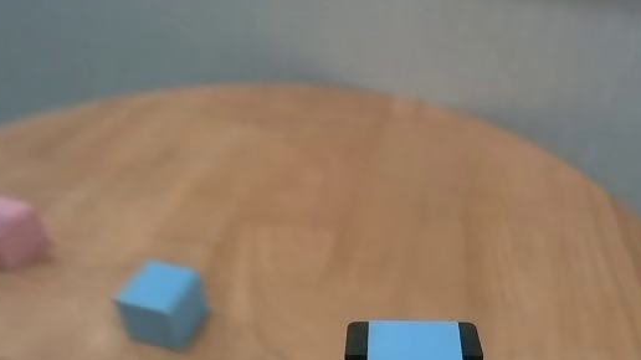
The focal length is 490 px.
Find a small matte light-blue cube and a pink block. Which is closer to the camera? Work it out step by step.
Small matte light-blue cube: at (162, 306), depth ≈ 23.7 cm
Pink block: at (13, 232), depth ≈ 28.7 cm
Depths: 23.7 < 28.7
Answer: small matte light-blue cube
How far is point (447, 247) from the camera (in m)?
0.328
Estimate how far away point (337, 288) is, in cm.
29.4
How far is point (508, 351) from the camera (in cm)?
26.1
